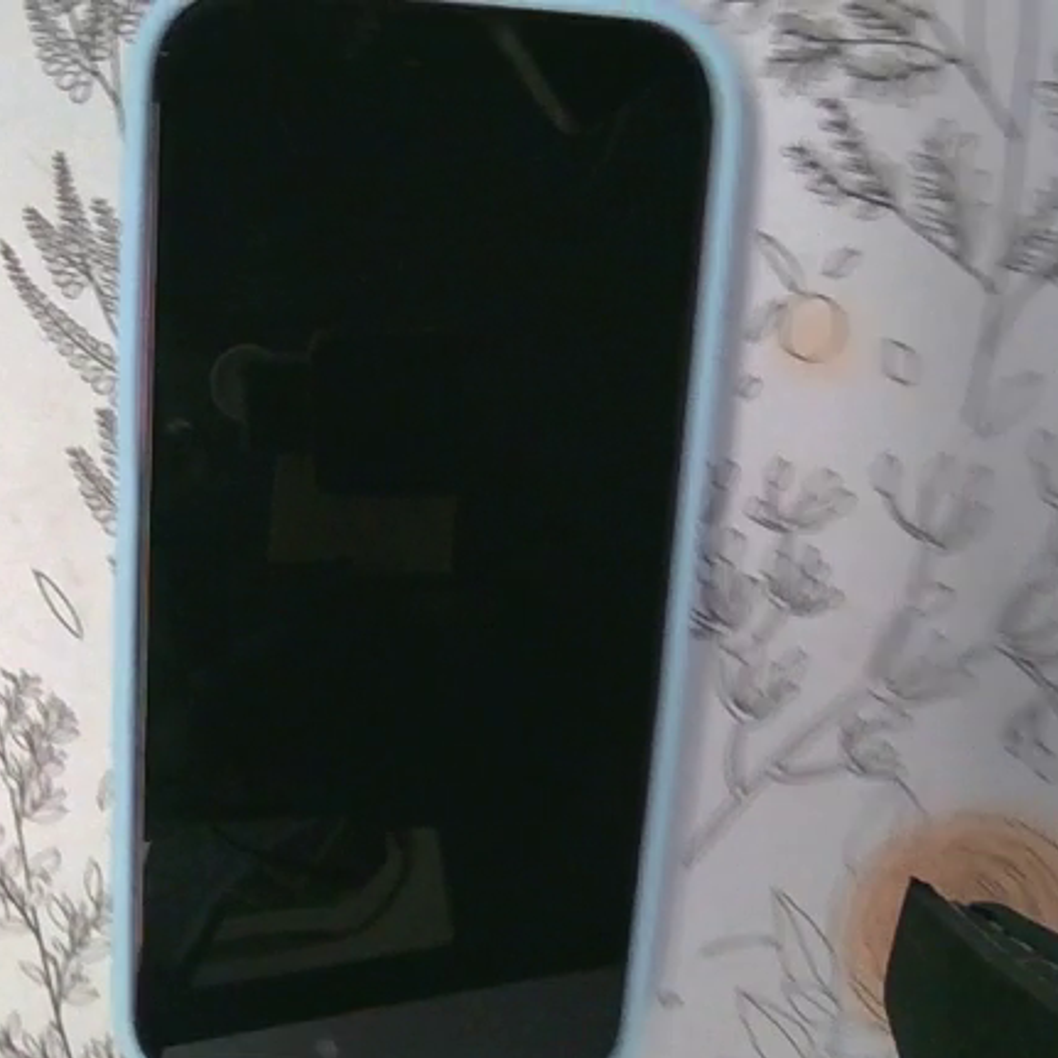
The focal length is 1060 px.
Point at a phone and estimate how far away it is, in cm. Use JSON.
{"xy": [430, 234], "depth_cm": 13.2}
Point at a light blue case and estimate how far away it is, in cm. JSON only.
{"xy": [732, 136], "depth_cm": 14.1}
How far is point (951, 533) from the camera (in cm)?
15.2
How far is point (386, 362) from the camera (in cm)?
13.4
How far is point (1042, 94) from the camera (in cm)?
14.2
